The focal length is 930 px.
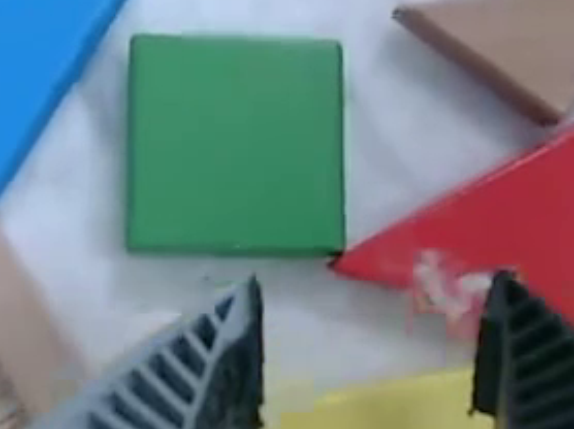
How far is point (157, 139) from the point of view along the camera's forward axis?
0.154 metres

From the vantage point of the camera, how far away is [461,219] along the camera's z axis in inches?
6.30

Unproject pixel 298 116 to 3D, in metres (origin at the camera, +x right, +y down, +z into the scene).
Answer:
(0.002, -0.017, 0.156)

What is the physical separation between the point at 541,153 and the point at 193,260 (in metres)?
0.063

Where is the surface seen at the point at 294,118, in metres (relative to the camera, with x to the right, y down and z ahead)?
(0.001, -0.016, 0.156)

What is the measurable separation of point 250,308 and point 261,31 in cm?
6.3

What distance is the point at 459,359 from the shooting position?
0.542ft

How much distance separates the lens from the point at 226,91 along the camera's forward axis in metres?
0.155

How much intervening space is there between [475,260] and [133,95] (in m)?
0.064

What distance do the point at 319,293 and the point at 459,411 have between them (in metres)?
0.031

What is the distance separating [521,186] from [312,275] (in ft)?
0.129

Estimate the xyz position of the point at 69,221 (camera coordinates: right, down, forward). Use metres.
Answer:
(-0.037, 0.001, 0.161)

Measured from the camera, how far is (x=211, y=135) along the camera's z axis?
155mm

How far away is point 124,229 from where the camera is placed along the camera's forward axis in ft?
0.530

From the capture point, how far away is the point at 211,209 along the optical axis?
0.504 feet

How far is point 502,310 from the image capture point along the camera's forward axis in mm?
119

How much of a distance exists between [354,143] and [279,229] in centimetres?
2.3

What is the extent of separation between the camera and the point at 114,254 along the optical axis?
0.529ft
